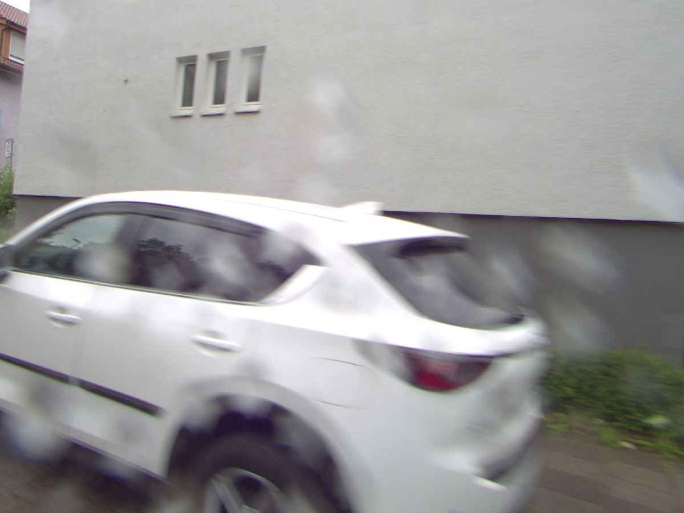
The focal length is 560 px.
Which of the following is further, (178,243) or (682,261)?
(682,261)

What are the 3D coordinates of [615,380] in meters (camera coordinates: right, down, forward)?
(2.51, 1.11, 5.54)

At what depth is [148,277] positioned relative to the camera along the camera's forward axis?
2682 mm

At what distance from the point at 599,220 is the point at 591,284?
709 millimetres

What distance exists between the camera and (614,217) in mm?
6660

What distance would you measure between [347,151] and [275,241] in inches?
226

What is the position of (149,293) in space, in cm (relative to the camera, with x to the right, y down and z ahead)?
(-90, 17, 256)

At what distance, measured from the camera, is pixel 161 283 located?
2.64 metres

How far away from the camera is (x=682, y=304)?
6386 mm

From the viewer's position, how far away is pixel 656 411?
5.32m

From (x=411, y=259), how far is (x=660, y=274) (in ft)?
17.2

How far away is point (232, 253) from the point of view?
2.51 metres

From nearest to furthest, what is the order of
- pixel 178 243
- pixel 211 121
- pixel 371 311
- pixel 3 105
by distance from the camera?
pixel 371 311, pixel 178 243, pixel 211 121, pixel 3 105

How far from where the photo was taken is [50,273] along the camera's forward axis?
2893 millimetres

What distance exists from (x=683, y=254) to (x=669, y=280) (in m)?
0.29

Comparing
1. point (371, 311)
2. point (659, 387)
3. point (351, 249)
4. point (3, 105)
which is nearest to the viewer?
point (371, 311)

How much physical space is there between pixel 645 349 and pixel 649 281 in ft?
2.89

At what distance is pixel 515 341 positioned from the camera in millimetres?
2287

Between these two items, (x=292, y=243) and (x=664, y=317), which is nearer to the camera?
(x=292, y=243)

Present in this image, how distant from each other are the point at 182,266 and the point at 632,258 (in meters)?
5.67

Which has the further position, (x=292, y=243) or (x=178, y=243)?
(x=178, y=243)

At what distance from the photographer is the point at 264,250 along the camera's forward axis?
2461mm

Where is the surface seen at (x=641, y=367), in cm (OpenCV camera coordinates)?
(277, 99, 562)
